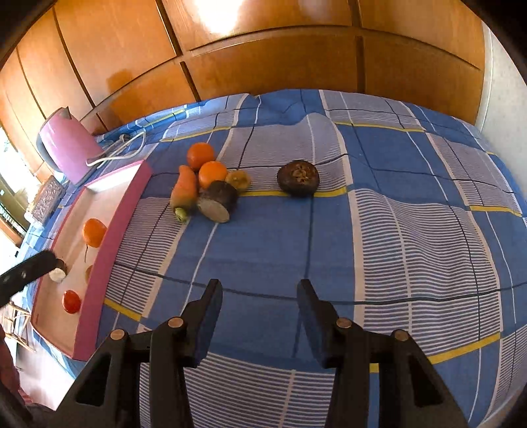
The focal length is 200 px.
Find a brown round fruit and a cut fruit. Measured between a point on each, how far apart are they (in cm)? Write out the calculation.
Brown round fruit: pixel (299, 178), depth: about 18.7 cm
Cut fruit: pixel (216, 204), depth: about 18.1 cm
Offset across the image: about 8.1 cm
Depth offset = 18.7 - 18.1 = 0.6 cm
Straight-line distance = sqrt(offset across the image^2 + depth offset^2) = sqrt(8.1^2 + 0.6^2) = 8.1 cm
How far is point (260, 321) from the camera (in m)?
0.135
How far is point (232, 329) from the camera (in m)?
0.135
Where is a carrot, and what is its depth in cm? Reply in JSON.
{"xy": [183, 197], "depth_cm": 20.3}
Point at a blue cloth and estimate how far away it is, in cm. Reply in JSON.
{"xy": [410, 235], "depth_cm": 13.8}
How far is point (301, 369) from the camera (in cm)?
10.9
